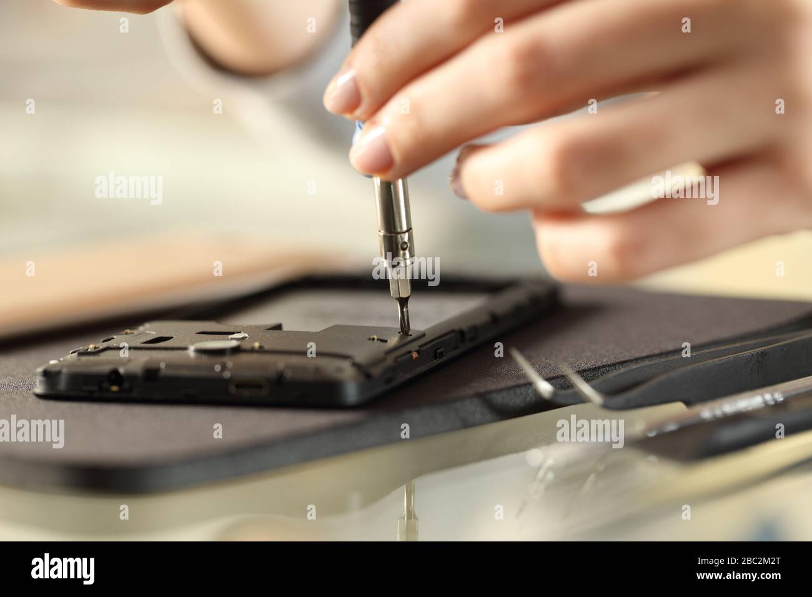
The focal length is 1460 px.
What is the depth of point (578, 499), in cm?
28.6
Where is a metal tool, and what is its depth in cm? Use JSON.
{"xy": [395, 241], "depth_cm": 32.7}
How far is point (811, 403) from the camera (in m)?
0.315
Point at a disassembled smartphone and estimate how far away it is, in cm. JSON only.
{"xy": [302, 353], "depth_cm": 30.9}
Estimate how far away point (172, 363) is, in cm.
30.9
